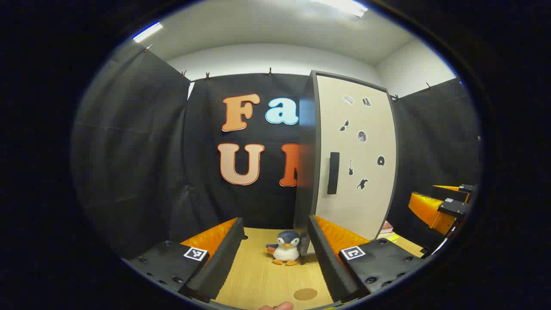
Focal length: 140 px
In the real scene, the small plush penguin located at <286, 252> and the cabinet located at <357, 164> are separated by 0.523 metres, point to point.
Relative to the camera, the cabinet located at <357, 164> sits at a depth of 0.407 metres.
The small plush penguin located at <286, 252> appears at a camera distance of 0.479 metres.
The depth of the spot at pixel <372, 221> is 0.410 metres.
